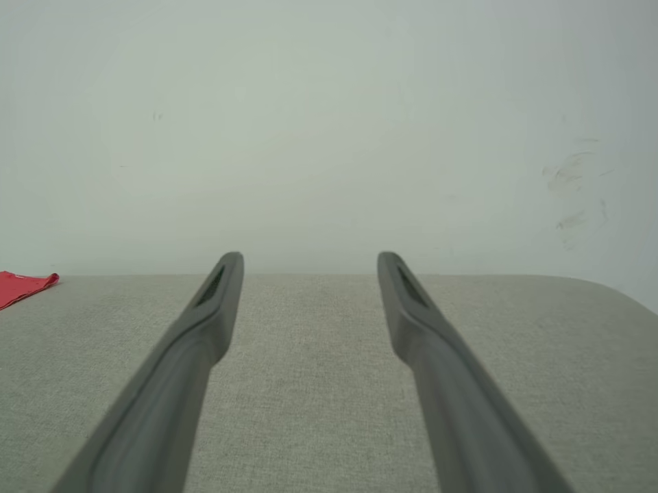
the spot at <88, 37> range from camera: 569 mm
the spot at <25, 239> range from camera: 742 mm
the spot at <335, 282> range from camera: 485 mm
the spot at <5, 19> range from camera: 564 mm
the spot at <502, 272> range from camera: 677 mm
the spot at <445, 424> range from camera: 64 mm
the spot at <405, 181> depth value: 627 mm
